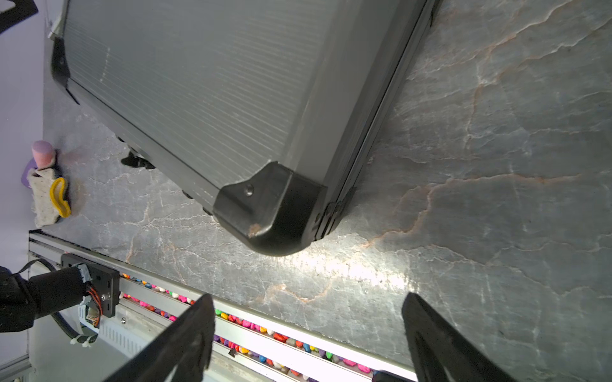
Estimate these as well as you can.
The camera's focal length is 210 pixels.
> My fingers vs the dark case at (x=199, y=83): how far apart, left to right? Give it in metres. Number only. Count right as positive.
-0.065
> What distance separates the dark case at (x=199, y=83) from the camera? Give it in metres. Number only.
0.126
> I'd like to know the vertical offset, gripper frame, from my fingers' line to the dark case at (x=199, y=83). Give it in metres. Number only. Count up as positive.
0.082
